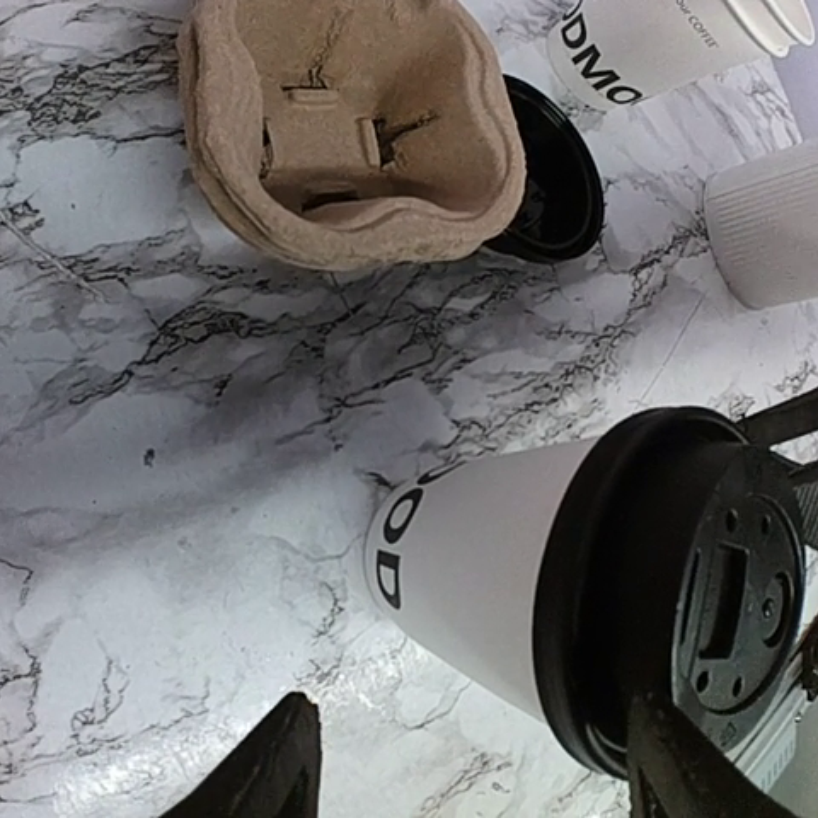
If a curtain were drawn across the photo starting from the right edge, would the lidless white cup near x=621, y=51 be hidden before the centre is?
Yes.
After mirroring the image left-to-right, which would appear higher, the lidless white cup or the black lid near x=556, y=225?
The lidless white cup.
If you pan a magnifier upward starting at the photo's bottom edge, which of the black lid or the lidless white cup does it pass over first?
The black lid.
